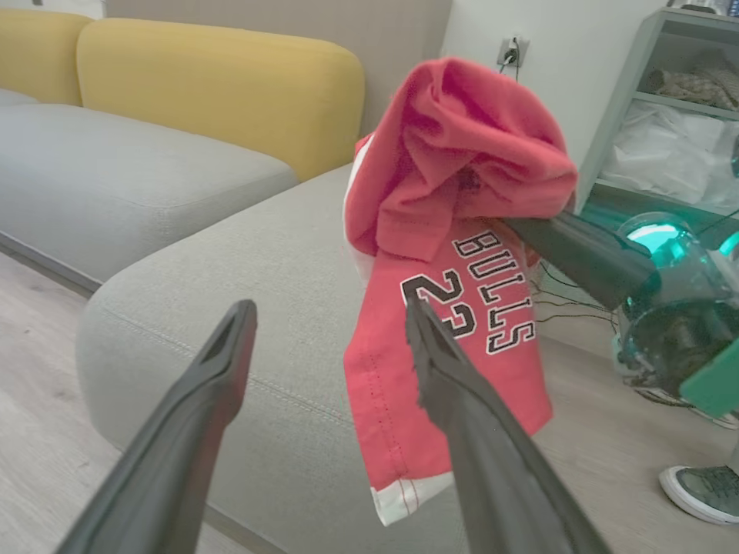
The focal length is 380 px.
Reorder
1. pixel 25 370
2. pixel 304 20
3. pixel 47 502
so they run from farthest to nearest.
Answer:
pixel 304 20 > pixel 25 370 > pixel 47 502

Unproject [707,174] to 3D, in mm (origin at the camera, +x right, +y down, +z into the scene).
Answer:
(984, -299, 1112)

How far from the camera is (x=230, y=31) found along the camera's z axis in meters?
1.20

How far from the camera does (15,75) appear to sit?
151.3cm

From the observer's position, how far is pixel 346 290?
521mm

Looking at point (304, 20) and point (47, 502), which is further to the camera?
point (304, 20)

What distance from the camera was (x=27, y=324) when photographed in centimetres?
81.6

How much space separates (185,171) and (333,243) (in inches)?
19.19

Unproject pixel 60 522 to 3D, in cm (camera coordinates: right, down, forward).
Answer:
(-45.9, 36.7, 51.2)

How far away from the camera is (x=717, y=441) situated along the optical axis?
35.94 inches

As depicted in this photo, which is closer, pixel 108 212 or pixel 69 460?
pixel 69 460

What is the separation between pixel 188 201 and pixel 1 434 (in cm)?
54.2

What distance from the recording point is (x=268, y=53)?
44.06 inches

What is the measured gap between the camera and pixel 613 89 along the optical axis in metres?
1.17

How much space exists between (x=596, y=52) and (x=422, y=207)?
1365 mm

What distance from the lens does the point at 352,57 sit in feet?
3.85

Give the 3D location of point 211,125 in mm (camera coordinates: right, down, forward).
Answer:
(-560, -537, 1267)

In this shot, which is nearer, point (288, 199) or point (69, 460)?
point (69, 460)

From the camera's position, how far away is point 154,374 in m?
0.43

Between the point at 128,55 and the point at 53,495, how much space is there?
1.47 meters

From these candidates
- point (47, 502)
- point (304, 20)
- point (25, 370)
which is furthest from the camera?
point (304, 20)

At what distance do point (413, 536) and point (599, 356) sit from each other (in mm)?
956

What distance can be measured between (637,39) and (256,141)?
46.62 inches
